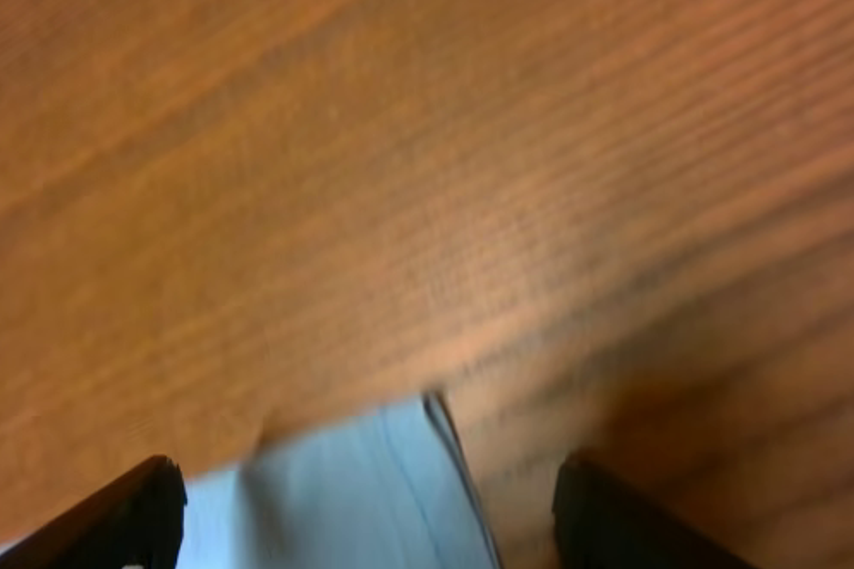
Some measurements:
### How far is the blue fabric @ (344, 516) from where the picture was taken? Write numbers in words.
Eleven centimetres.

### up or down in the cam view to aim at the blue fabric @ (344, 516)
Down.

